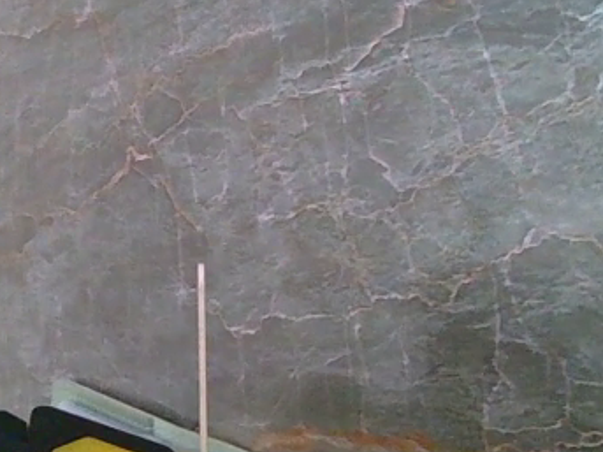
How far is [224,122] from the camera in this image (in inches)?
7.73

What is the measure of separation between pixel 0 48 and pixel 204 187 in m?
0.163

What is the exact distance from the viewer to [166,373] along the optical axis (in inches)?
8.08

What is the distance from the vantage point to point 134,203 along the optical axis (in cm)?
22.3

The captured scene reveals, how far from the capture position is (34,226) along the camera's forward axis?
26.7cm

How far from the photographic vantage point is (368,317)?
16.0 centimetres

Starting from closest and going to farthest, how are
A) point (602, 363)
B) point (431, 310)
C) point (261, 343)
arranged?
point (602, 363) < point (431, 310) < point (261, 343)

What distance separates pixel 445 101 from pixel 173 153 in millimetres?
92

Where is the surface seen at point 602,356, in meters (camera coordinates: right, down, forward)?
(0.052, 0.023, 0.128)

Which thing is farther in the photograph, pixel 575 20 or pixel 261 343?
pixel 261 343

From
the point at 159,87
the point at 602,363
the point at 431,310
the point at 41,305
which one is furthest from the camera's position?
the point at 41,305

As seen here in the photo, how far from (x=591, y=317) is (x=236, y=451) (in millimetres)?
98

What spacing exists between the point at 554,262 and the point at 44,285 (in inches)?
7.60

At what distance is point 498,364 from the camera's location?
139 millimetres

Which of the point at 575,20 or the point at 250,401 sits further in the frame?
the point at 250,401

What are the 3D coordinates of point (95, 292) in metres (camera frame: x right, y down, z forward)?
(-0.072, 0.023, 0.234)

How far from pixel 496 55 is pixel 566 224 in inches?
1.46

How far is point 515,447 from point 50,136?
20.5 centimetres

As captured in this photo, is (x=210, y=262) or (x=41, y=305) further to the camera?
(x=41, y=305)

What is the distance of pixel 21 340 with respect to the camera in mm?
268

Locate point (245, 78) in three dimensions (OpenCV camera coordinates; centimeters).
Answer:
(-1.6, -4.1, 19.2)

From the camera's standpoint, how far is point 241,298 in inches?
7.36

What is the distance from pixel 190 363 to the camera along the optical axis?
0.198 m
